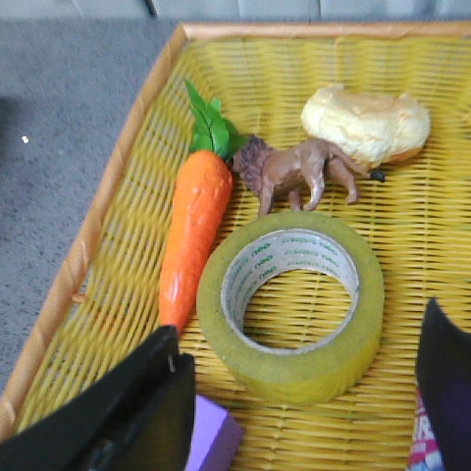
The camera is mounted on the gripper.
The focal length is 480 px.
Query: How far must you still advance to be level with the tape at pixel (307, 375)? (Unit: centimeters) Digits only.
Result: 11.3
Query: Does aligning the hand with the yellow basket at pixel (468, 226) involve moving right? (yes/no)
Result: yes
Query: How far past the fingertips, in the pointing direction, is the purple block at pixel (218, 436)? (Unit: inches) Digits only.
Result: 3.5
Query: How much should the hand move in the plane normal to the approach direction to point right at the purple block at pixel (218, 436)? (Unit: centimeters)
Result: 4.0 to the left, 11.1 down
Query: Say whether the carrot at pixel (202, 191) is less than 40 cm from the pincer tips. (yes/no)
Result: yes
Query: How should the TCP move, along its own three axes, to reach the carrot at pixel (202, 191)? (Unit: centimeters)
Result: 6.9 to the left, 2.8 down, 23.2 forward
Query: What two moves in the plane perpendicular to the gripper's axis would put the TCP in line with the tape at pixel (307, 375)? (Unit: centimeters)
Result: 0.4 to the right, 9.3 down
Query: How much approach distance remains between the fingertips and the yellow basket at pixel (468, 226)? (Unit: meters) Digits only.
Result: 0.228
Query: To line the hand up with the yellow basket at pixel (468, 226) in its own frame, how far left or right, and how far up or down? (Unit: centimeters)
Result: 12.1 to the right, 5.2 down
